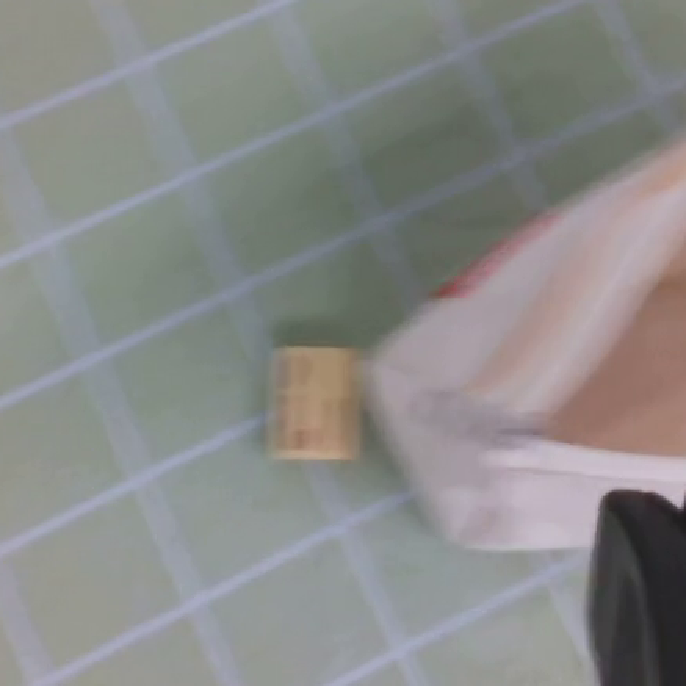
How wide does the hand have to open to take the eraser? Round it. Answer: About 3 centimeters.
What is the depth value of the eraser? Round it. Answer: About 29 centimeters.
